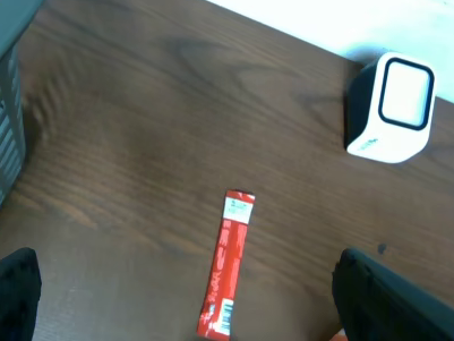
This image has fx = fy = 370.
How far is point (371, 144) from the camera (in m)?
0.469
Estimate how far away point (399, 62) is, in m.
0.459
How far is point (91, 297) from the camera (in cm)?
36.4
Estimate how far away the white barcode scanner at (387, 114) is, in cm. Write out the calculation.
True span: about 13.9 cm
Endpoints: (382, 160), (395, 54)
Span in pixels = sqrt((395 - 382)^2 + (160 - 54)^2) = 107 px
Depth = focal length * true span / span in pixels = 370 * 13.9 / 107 = 48.1 cm
